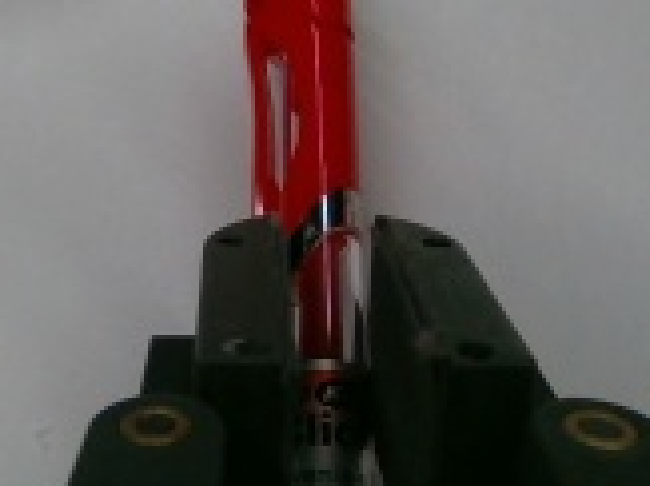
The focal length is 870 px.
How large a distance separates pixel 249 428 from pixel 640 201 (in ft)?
0.282

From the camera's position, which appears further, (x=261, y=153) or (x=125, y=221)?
(x=125, y=221)

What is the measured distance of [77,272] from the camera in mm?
126

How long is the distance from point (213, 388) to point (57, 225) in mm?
67

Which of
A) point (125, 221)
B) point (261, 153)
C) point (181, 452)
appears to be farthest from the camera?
point (125, 221)

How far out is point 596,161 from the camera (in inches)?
5.49

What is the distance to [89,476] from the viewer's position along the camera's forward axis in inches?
2.46

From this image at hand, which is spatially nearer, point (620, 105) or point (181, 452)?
point (181, 452)

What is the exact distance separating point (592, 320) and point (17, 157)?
90mm

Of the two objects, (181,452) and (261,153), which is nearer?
(181,452)

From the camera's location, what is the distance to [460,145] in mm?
139

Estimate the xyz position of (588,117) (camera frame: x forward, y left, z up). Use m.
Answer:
(0.143, -0.042, 0.020)

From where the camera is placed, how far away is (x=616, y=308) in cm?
12.9

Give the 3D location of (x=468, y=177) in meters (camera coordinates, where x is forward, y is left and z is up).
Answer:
(0.137, -0.022, 0.010)

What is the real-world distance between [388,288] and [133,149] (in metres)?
0.063

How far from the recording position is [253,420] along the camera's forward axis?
2.89 inches

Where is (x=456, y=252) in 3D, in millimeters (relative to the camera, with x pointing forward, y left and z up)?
(92, -13, -1)

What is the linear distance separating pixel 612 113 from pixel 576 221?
2.1 cm

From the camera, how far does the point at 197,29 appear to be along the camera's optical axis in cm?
14.7

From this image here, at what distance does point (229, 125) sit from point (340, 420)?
64mm

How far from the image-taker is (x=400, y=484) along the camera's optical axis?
8.1 cm

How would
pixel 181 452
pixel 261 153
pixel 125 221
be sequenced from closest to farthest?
pixel 181 452 → pixel 261 153 → pixel 125 221

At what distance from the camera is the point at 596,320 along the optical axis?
12.8 centimetres
